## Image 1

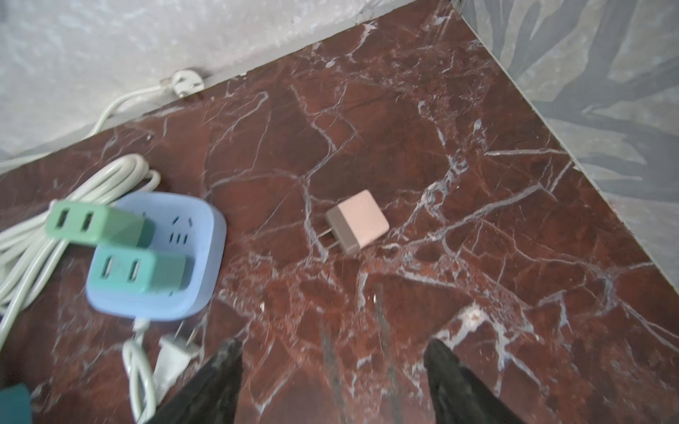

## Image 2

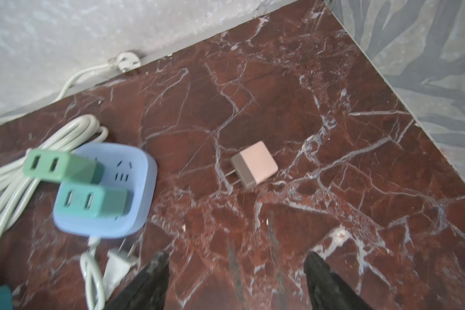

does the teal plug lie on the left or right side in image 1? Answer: left
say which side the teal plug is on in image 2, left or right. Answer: left
